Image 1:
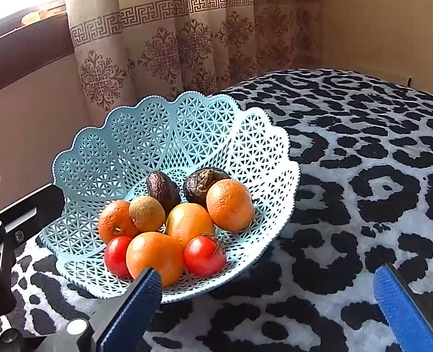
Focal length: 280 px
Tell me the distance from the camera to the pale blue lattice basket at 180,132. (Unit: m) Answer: Around 0.297m.
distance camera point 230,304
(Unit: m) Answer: 0.174m.
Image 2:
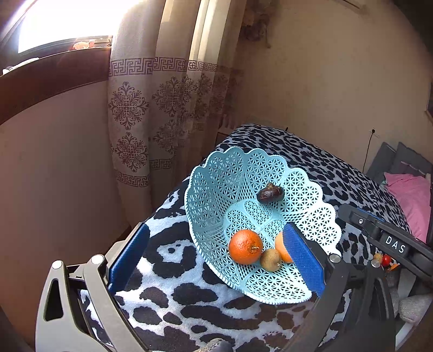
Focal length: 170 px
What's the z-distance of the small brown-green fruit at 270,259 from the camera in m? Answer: 0.166m or so.
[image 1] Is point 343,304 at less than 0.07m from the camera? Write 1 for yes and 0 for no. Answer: 0
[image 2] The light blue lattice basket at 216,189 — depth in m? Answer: The light blue lattice basket at 216,189 sits about 0.224m away.
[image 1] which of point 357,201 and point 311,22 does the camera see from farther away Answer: Farther: point 311,22
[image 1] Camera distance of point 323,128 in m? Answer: It's roughly 0.318m from the lens.
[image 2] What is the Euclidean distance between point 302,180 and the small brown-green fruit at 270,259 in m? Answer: approx 0.145m
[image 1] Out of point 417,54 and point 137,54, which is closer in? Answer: It looks like point 137,54 is nearer.
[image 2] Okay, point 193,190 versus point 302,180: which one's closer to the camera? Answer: Point 193,190 is closer to the camera.
